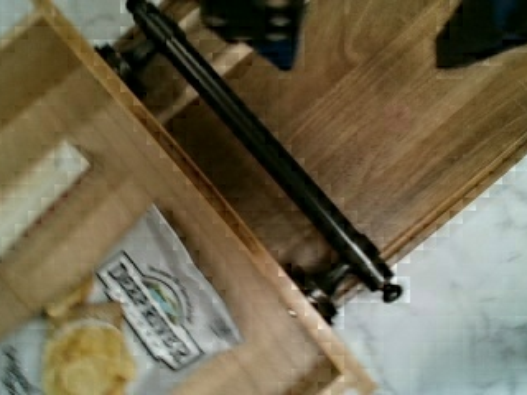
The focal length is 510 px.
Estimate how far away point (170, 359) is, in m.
0.371
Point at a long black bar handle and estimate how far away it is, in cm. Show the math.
Location: (356, 250)
Edges: (255, 155), (275, 138)
Size in the image = √((275 − 255)² + (155 − 138)²) = 26 px
Physical size ≈ 1.9 cm
Distance = focal length × physical size / size in the image = 510 × 1.9 / 26 = 37.3 cm
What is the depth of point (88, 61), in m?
0.357
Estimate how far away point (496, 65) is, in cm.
43.4
